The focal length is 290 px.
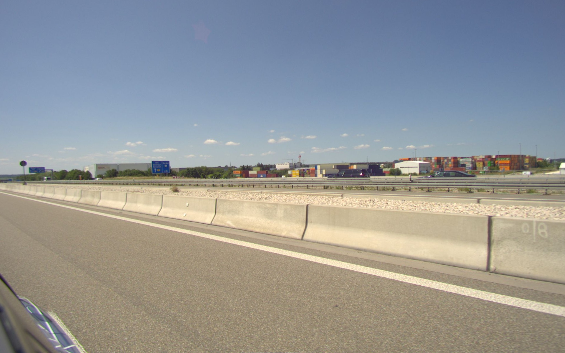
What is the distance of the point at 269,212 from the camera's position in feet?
24.9

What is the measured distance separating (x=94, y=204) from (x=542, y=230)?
18548mm

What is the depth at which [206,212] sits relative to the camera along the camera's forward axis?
9.43 metres

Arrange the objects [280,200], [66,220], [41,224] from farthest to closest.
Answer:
1. [66,220]
2. [41,224]
3. [280,200]

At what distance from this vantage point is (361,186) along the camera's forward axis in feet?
83.9

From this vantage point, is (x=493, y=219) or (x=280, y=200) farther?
(x=280, y=200)

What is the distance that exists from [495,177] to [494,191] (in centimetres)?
104

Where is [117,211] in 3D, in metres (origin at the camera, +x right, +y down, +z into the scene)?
(-7.26, 1.60, 13.25)

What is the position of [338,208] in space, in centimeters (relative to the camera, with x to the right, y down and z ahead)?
(130, 68, 635)

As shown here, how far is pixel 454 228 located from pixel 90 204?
18.1m

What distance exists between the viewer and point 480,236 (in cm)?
457

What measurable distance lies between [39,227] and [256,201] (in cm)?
680

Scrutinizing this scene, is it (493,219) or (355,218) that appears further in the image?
(355,218)

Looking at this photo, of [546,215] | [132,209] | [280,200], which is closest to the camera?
[546,215]

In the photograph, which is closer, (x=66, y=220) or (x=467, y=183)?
(x=66, y=220)

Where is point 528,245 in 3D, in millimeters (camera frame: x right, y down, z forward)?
(3633, 979, 4251)

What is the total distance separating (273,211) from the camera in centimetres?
750

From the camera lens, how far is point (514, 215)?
4.88 metres

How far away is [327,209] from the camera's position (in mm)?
6505

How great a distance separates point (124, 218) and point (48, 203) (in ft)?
40.6

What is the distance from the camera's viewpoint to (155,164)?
261 feet

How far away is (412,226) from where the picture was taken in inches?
208

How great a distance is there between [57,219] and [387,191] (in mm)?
21784
